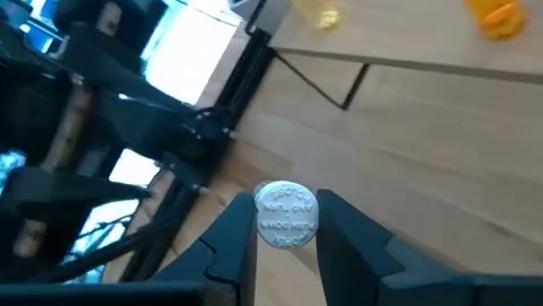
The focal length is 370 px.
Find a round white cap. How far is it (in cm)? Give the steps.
Location: (287, 206)
Edges: (287, 182), (287, 247)
Span in pixels = 247 − 182 = 65 px
Actual span ≈ 1.7 cm
Distance = focal length × actual span / span in pixels = 370 × 1.7 / 65 = 9.7 cm
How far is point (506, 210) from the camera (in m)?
0.30
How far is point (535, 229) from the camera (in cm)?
28.5
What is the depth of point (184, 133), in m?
0.63
